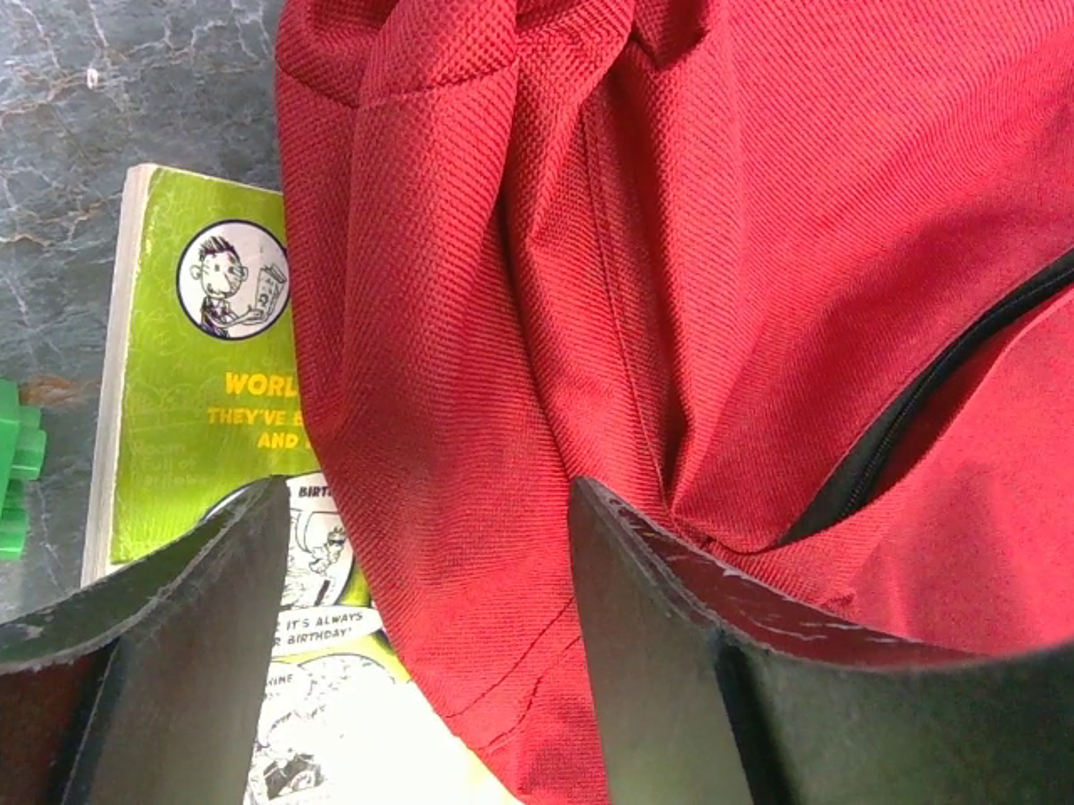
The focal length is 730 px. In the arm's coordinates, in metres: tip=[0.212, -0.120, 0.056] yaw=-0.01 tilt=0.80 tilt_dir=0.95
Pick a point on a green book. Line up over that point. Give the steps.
Green book: pixel (202, 411)
Where the gripper would land: (428, 495)
Error right in the image ~ -0.039 m
Error up in the image ~ 0.019 m
Image right, in the arm's axes = (cos(yaw), sin(yaw)) = (cos(-0.01), sin(-0.01)) = (1.000, -0.010)
Image up, in the arm's axes = (-sin(yaw), cos(yaw)) = (0.010, 1.000)
Move = error right * image right + error up * image up = -0.039 * (1.000, -0.010) + 0.019 * (0.010, 1.000) = (-0.039, 0.019) m
New position = tip + move = (0.212, -0.120) + (-0.039, 0.019) = (0.173, -0.101) m
Distance to move = sqrt((-0.039)**2 + 0.019**2) = 0.043 m
Lined up already (within 0.02 m)? 0.043 >= 0.02, so no
